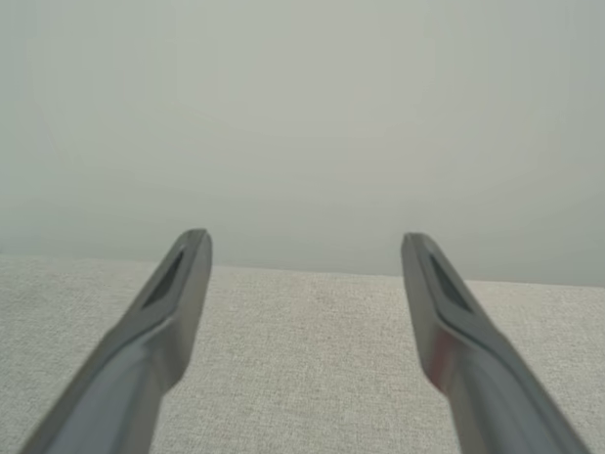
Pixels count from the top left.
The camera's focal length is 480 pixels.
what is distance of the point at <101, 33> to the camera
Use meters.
The camera is 0.652 meters from the point at <101, 33>.
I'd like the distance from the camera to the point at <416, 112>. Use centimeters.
62.1 centimeters, roughly.
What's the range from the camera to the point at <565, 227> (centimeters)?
65.7 centimeters, roughly.
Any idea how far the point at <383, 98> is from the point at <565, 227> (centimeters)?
Approximately 30.4 centimeters.
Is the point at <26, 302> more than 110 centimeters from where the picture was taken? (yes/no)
no
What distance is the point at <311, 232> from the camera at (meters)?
Estimated at 0.735 meters.
